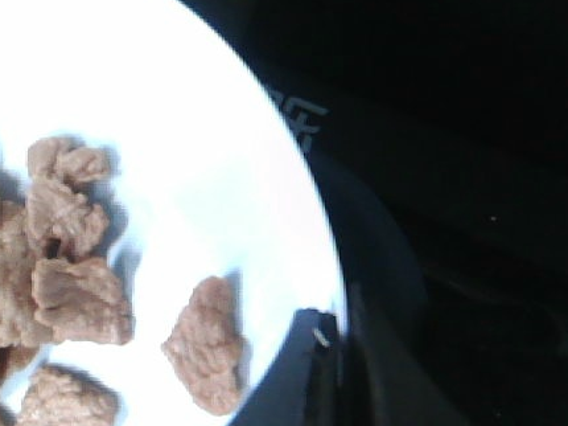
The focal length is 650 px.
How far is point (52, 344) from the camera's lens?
15.2 cm

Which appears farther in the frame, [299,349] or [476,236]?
[476,236]

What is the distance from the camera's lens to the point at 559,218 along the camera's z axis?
171mm

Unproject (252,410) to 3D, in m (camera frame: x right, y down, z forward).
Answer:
(-0.004, 0.024, 0.082)

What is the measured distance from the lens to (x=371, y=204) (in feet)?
0.608

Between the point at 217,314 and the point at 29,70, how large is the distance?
0.229 ft

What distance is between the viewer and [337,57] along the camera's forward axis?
0.198 metres

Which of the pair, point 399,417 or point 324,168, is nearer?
point 399,417

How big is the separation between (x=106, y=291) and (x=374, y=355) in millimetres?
74

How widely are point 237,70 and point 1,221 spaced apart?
68 millimetres

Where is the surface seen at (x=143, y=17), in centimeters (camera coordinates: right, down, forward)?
(-2.8, -3.9, 13.2)

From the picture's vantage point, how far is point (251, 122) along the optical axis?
0.421ft

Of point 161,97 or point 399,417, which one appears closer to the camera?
point 399,417

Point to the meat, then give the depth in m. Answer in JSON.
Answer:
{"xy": [36, 273], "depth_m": 0.146}

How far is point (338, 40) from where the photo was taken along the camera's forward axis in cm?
19.9

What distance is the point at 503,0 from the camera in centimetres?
18.5

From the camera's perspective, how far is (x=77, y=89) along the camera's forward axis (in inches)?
5.82

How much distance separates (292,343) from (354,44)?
4.84 inches
